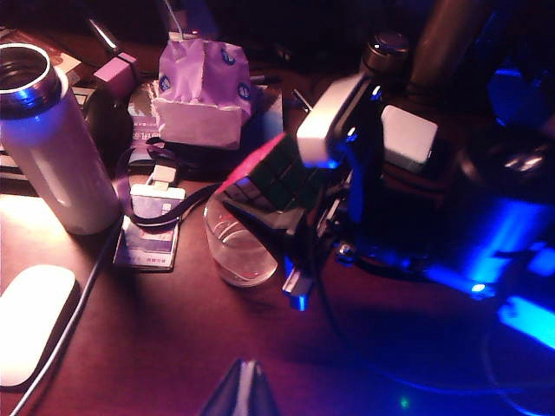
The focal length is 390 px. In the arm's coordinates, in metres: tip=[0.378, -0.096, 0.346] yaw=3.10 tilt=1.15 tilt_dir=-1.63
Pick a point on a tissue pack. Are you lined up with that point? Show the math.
Tissue pack: pixel (201, 91)
Spot straight below the gripper: below the picture
Error right in the picture ≈ -0.079 m
Error up in the picture ≈ 0.343 m
Picture right, in the arm's axes = (cos(yaw), sin(yaw)) = (cos(3.10), sin(3.10)) = (-0.999, 0.042)
Picture up, in the arm's axes = (-sin(yaw), cos(yaw)) = (-0.042, -0.999)
Move = error right × picture right + error up × picture up = -0.079 × (-0.999, 0.042) + 0.343 × (-0.042, -0.999) = (0.065, -0.346) m
New position = tip + move = (0.378, -0.096) + (0.065, -0.346) = (0.443, -0.442) m
Distance to move = √(0.065² + (-0.346)²) = 0.352 m
Lined up (within 0.02 m)? 0.352 ≥ 0.02, so no
